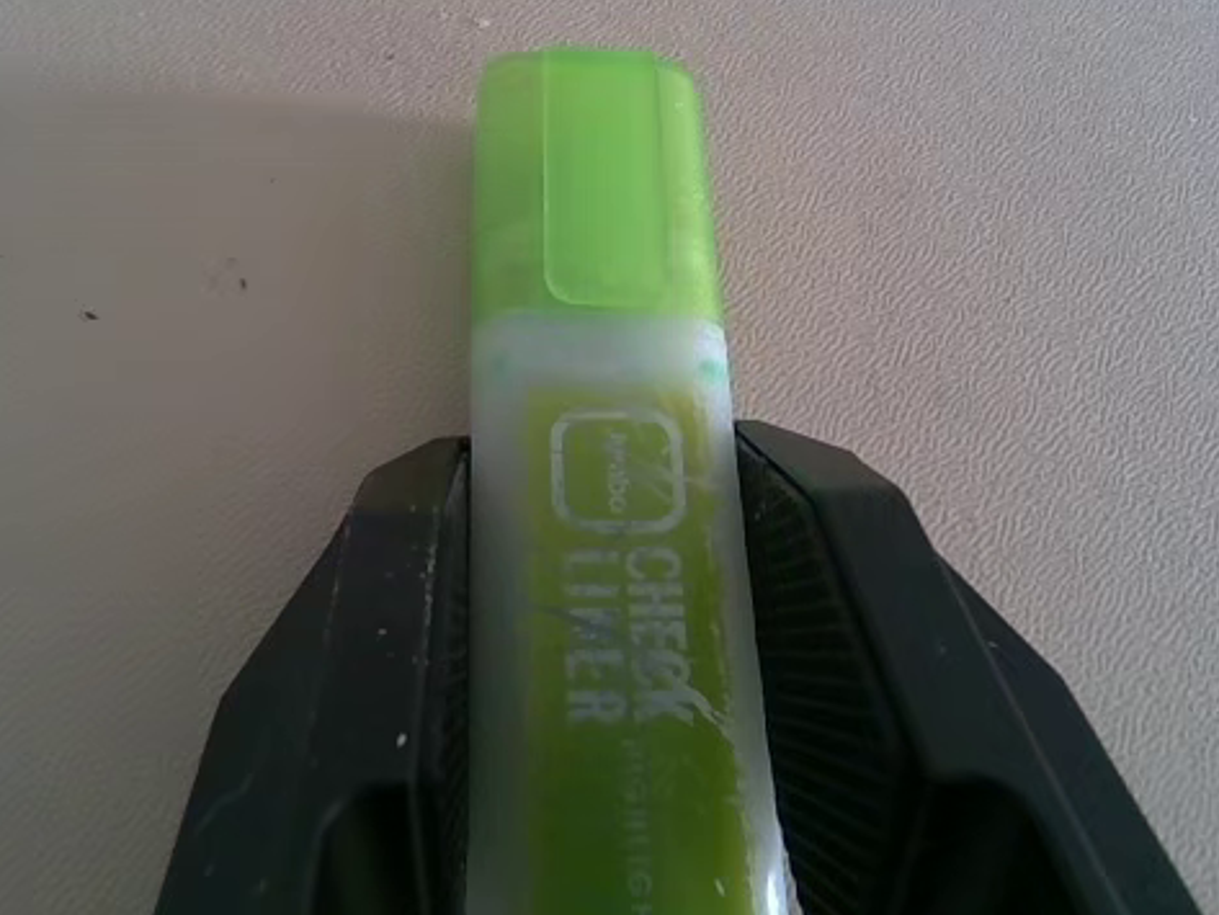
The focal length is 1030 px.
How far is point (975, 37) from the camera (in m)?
0.136
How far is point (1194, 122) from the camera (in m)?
0.133
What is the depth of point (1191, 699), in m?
0.102
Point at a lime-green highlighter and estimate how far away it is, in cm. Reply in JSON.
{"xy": [627, 859], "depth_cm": 7.1}
